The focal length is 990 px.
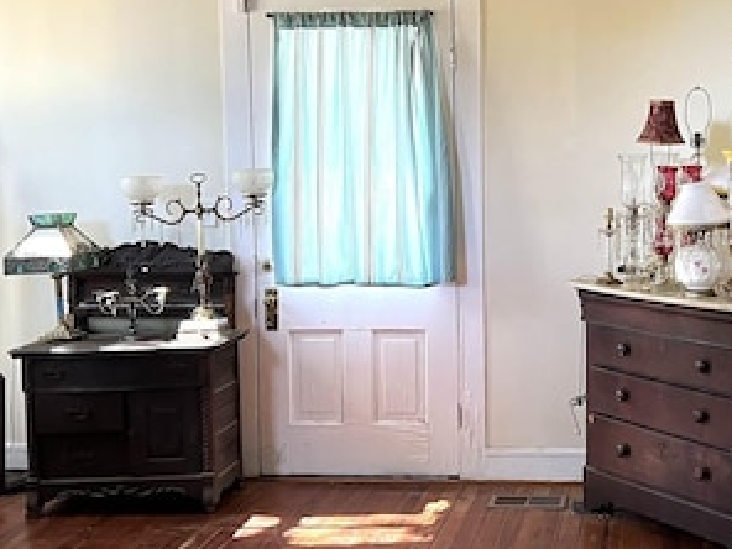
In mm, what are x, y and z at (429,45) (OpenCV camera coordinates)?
(268, -967, 4154)

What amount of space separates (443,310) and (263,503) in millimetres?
1091

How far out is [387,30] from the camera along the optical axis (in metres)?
4.19

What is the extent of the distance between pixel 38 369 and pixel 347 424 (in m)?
1.27

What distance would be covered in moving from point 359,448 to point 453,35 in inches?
73.0

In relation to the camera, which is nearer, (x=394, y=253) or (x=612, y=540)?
(x=612, y=540)

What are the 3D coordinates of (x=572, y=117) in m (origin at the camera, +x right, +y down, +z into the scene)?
(0.87, -0.67, 4.10)

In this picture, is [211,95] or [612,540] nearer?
[612,540]

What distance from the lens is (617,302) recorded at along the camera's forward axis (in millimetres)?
3596

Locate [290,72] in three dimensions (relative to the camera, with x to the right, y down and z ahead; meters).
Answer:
(-0.31, -0.86, 4.30)

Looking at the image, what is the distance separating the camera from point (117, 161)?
460cm

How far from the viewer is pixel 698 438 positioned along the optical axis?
333 centimetres

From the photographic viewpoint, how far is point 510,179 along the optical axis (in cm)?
419

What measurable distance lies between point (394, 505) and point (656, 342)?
135cm

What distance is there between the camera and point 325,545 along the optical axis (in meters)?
3.79

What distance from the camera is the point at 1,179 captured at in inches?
186

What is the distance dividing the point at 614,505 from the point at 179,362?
5.96 ft

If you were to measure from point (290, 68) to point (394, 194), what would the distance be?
70 centimetres

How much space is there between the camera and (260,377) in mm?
4545

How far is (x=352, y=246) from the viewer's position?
430 cm
